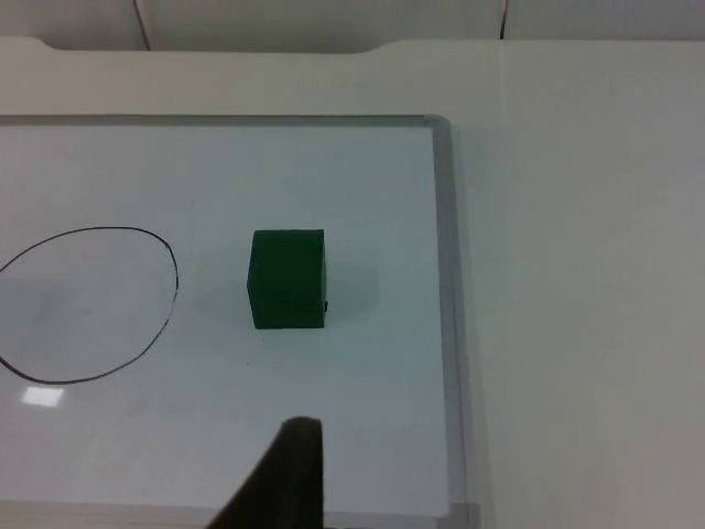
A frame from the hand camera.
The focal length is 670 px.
Question: From where this photo was taken, how far away is the black drawn circle?
Answer: approx. 54.9 centimetres

Question: what is distance of the green cube to the camera
Answer: approx. 44.9 centimetres

Question: camera to the whiteboard distance pls
Answer: approx. 42.5 centimetres

Question: Measured side to side, is the green cube larger than 2.5 centimetres? Return a boolean.
Answer: true

Question: Work out how far the whiteboard near (170,430) is from the black drawn circle near (94,228).
Answer: approx. 20.7 centimetres

